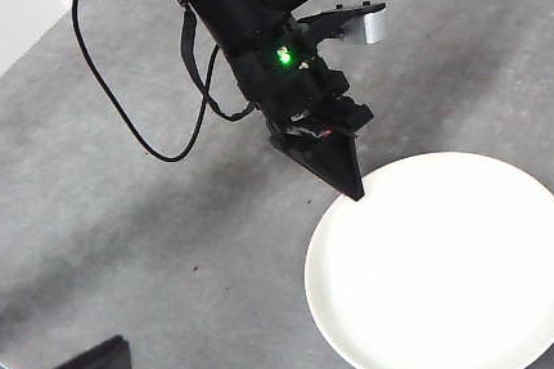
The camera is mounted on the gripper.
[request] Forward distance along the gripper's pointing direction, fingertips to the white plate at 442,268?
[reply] 312 mm
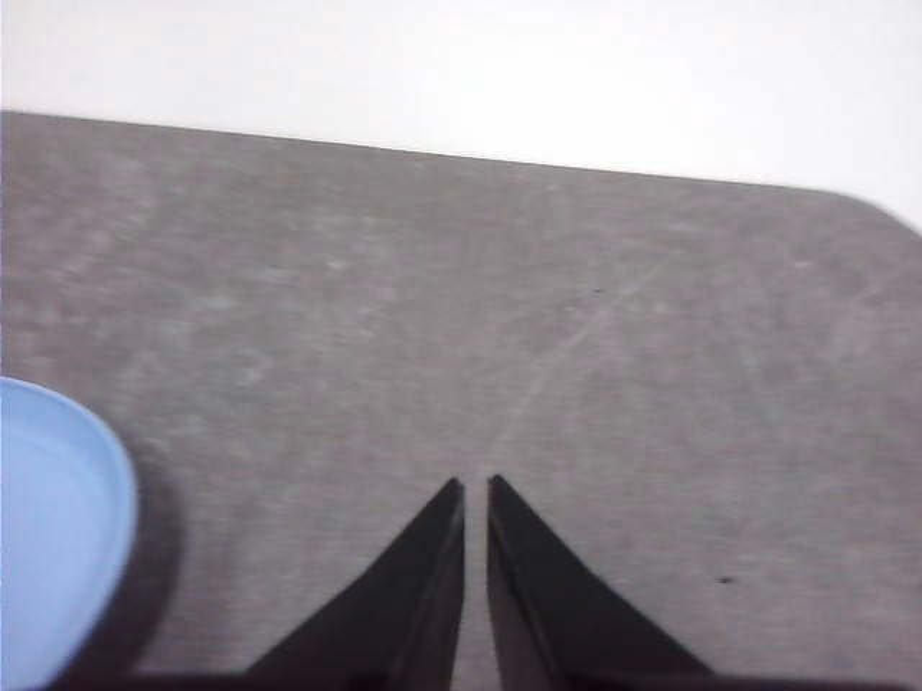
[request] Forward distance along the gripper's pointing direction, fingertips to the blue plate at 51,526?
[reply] 98 mm
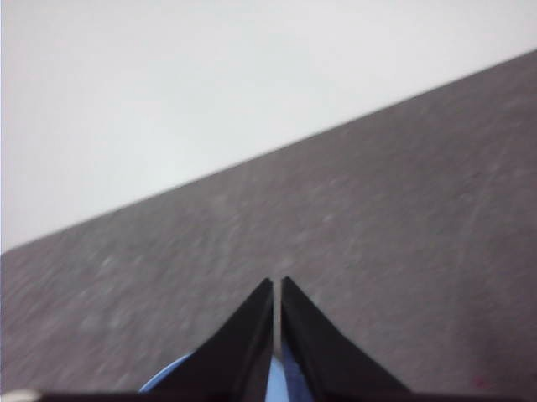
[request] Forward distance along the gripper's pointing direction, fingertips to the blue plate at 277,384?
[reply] 145 mm
